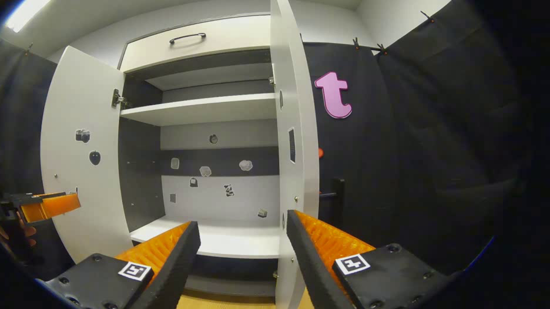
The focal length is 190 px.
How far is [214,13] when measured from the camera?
50.85 inches

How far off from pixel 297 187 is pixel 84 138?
1.682 ft

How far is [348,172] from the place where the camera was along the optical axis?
35.37 inches

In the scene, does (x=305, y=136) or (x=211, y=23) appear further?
(x=211, y=23)

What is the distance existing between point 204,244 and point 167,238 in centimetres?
47.4

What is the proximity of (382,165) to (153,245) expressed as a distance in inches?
41.13

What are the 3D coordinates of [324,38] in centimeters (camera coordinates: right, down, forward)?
(50.0, -114.8, 134.6)

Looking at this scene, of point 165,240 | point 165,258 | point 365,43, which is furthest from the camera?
point 365,43

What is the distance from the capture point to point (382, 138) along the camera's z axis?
904 millimetres

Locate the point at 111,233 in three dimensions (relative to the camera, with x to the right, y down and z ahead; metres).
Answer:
(-0.457, 0.286, 0.348)

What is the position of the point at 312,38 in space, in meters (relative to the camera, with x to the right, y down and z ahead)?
(0.386, -1.137, 1.346)

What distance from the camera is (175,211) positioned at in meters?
0.688

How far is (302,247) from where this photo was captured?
4.03 inches

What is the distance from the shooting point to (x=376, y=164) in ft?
2.947

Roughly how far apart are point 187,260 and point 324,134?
883 millimetres

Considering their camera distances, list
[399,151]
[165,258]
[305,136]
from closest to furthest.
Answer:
[165,258], [305,136], [399,151]

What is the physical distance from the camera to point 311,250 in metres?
0.094

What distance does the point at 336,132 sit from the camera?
903 mm

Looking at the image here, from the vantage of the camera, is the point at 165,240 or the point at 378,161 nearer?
the point at 165,240

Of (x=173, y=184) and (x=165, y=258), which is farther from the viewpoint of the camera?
(x=173, y=184)

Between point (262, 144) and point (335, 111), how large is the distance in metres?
0.462

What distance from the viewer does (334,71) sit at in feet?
3.037

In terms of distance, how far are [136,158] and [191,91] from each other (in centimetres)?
37.7
